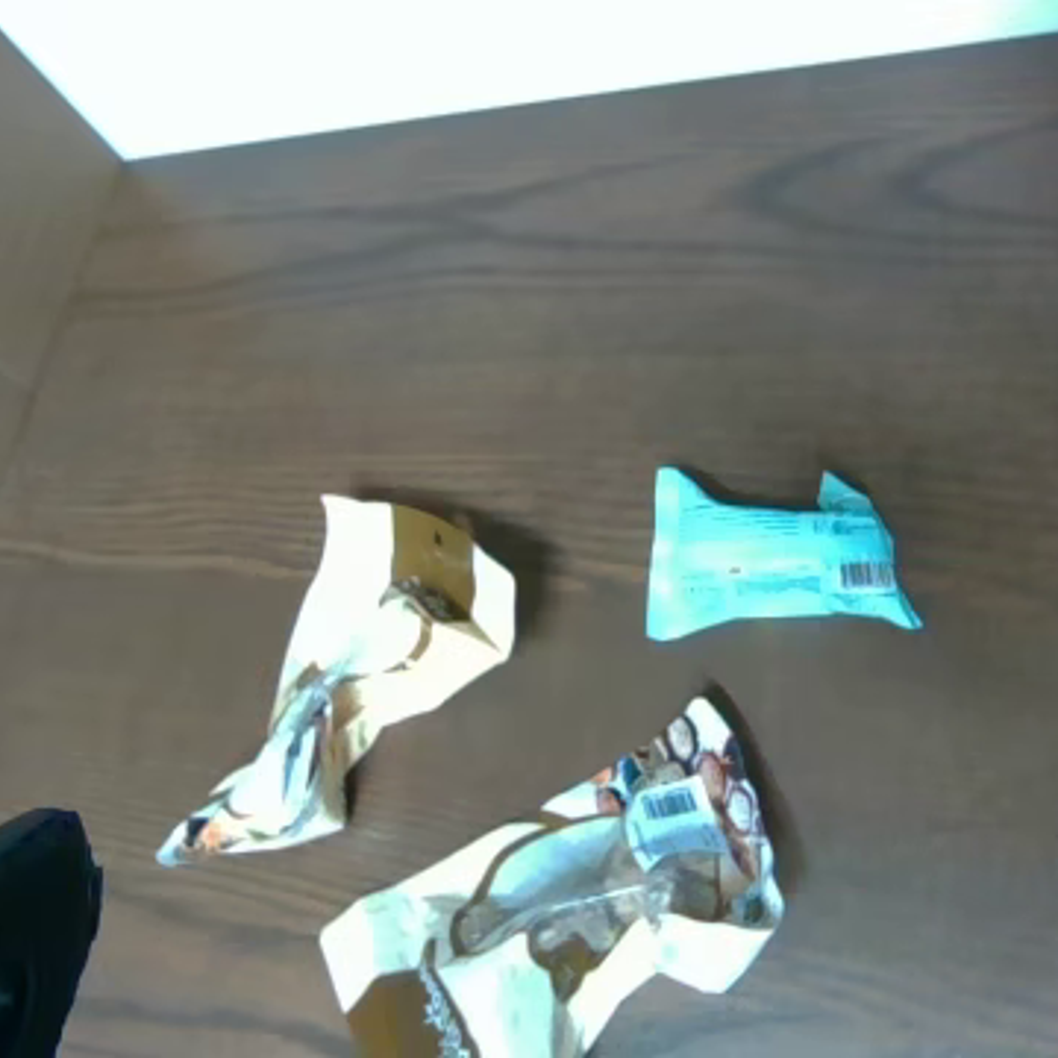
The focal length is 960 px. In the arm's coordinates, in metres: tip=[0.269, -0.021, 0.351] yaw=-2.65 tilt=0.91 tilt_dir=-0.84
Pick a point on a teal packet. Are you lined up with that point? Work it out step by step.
Teal packet: pixel (745, 559)
Where the gripper would land if lowered vertically: (785, 938)
Error right in the picture ≈ -0.002 m
Error up in the picture ≈ 0.161 m
Picture right, in the arm's axes = (cos(yaw), sin(yaw)) = (cos(-2.65), sin(-2.65)) = (-0.882, -0.472)
Picture up, in the arm's axes = (-sin(yaw), cos(yaw)) = (0.472, -0.882)
Move = error right × picture right + error up × picture up = -0.002 × (-0.882, -0.472) + 0.161 × (0.472, -0.882) = (0.078, -0.141) m
New position = tip + move = (0.269, -0.021) + (0.078, -0.141) = (0.347, -0.162) m
Length of the move = √(0.078² + (-0.141)²) = 0.161 m
Lined up (within 0.02 m)? 0.161 ≥ 0.02, so no
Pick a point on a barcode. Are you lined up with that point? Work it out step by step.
Barcode: pixel (862, 574)
Where the gripper would land if lowered vertically: (785, 938)
Error right in the picture ≈ 0.049 m
Error up in the picture ≈ 0.149 m
Picture right, in the arm's axes = (cos(yaw), sin(yaw)) = (cos(-2.65), sin(-2.65)) = (-0.882, -0.472)
Picture up, in the arm's axes = (-sin(yaw), cos(yaw)) = (0.472, -0.882)
Move = error right × picture right + error up × picture up = 0.049 × (-0.882, -0.472) + 0.149 × (0.472, -0.882) = (0.027, -0.155) m
New position = tip + move = (0.269, -0.021) + (0.027, -0.155) = (0.296, -0.176) m
Length of the move = √(0.027² + (-0.155)²) = 0.157 m
Lined up (within 0.02 m)? 0.157 ≥ 0.02, so no
